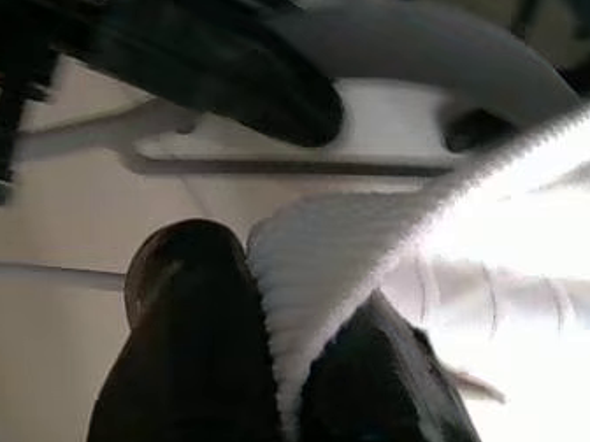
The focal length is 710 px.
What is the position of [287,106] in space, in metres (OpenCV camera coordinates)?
(-0.003, -0.033, 0.208)

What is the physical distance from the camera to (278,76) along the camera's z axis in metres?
0.202

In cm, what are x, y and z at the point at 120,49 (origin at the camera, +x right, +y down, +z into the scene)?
(-4.7, -4.6, 18.7)

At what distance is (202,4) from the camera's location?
18.9cm

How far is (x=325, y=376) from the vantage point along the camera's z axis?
6.4cm

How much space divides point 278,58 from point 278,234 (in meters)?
0.126

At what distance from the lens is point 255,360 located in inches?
2.56

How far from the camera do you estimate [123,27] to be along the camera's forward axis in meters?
0.183

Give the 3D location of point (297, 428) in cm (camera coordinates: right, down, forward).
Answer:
(0.0, 1.9, 6.4)

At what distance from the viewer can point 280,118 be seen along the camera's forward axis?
0.210m

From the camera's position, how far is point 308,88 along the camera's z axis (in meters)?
0.209

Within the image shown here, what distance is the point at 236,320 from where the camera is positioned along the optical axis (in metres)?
0.068

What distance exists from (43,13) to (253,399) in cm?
14.6

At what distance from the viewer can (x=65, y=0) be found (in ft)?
0.575

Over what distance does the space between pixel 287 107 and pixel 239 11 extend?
3.0 cm
